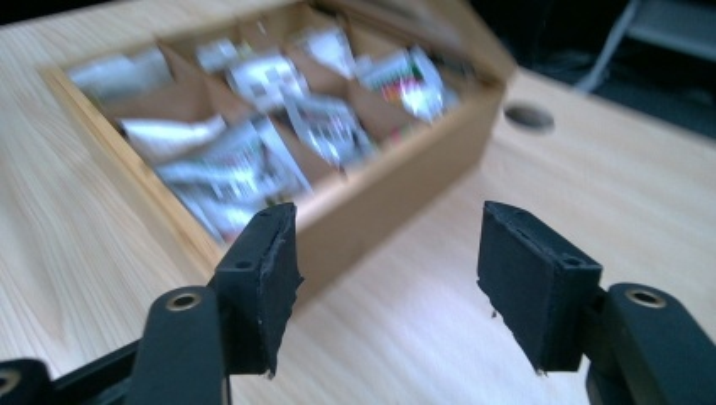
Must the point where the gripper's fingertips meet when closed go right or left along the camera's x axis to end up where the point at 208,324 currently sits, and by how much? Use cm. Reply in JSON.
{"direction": "left", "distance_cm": 3.3}

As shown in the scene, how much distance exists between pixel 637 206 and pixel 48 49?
613mm

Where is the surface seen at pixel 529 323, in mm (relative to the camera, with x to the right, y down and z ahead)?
(35, 25, 75)

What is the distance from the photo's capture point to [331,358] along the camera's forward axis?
196 millimetres

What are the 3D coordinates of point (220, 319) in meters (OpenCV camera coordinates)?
(-0.025, 0.021, 0.066)

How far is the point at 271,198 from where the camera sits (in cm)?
19.2

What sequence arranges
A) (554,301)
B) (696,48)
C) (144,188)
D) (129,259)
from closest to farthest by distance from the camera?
(554,301) → (144,188) → (129,259) → (696,48)

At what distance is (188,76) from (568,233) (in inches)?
11.76

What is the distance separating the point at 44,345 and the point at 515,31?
1.969 meters

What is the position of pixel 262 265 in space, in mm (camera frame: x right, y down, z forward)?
(-18, 12, 70)

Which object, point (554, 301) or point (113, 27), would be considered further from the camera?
point (113, 27)

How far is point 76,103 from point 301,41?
15.9cm

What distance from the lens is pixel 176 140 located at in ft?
0.786

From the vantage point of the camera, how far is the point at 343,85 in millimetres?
251

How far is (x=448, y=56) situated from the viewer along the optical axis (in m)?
0.277

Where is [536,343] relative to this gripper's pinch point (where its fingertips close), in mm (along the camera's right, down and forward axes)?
(27, 22, -40)

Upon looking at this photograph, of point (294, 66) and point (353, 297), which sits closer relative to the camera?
point (353, 297)

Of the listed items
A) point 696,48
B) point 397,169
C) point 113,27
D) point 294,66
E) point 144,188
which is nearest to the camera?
point 144,188

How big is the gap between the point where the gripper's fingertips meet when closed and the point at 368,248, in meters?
0.126

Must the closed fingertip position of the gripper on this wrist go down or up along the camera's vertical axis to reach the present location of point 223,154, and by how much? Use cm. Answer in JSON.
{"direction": "up", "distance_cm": 3.3}

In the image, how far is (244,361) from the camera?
70 mm

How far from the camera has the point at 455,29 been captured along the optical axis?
26.5 centimetres

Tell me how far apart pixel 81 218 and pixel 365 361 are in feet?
0.714

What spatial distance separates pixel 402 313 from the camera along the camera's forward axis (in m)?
0.216

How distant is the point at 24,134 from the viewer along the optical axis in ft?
1.029

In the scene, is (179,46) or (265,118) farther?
(179,46)

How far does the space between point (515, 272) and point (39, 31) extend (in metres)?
0.607
